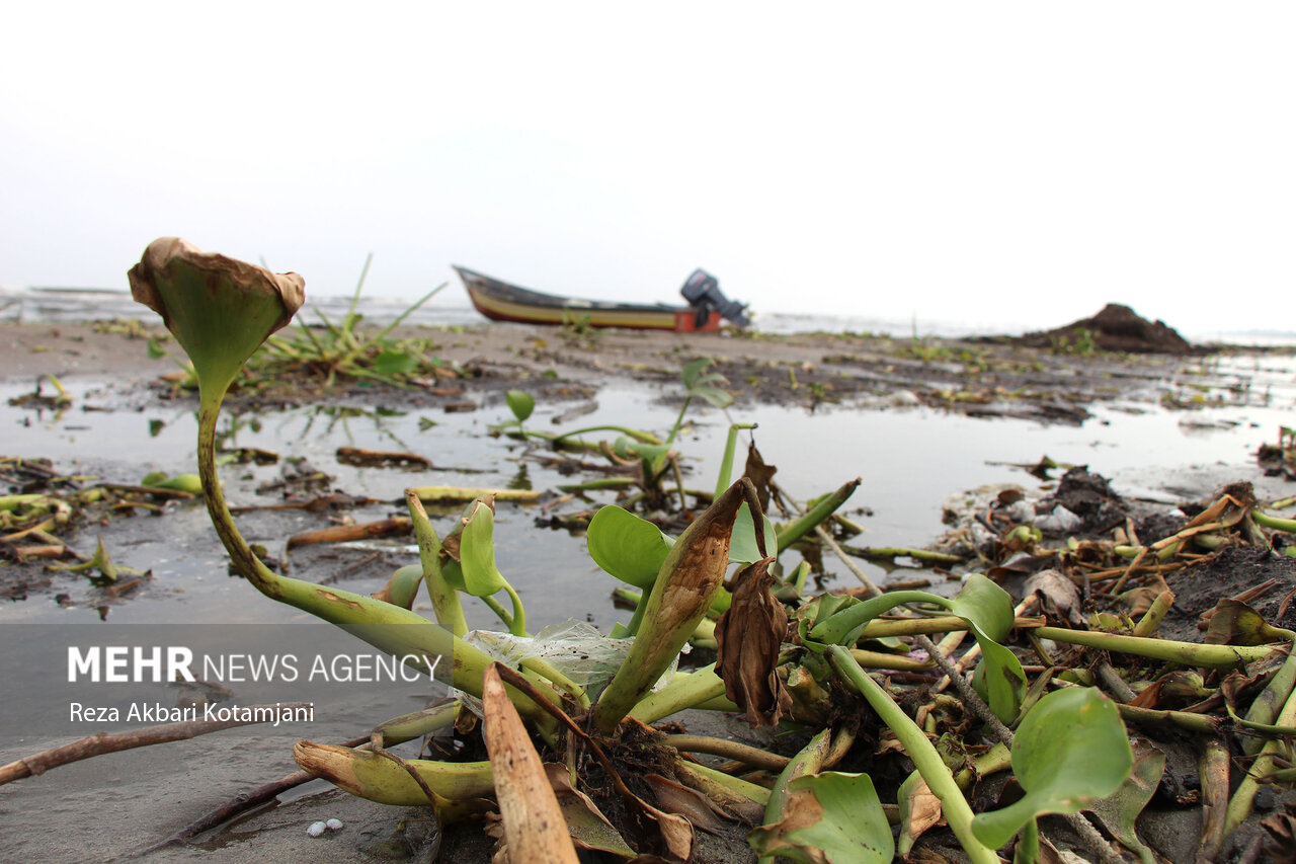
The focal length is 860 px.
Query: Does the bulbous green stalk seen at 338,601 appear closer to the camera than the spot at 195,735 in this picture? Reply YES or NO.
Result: YES
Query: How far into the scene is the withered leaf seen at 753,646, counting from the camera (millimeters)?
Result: Around 481 millimeters
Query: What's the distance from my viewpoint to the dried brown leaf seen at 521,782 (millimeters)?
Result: Around 425 millimeters
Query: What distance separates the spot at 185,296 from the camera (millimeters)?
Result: Around 452 millimeters
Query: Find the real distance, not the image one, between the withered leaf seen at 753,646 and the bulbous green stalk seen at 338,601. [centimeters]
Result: Around 24 centimeters
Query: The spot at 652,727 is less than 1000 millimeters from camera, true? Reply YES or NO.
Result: YES
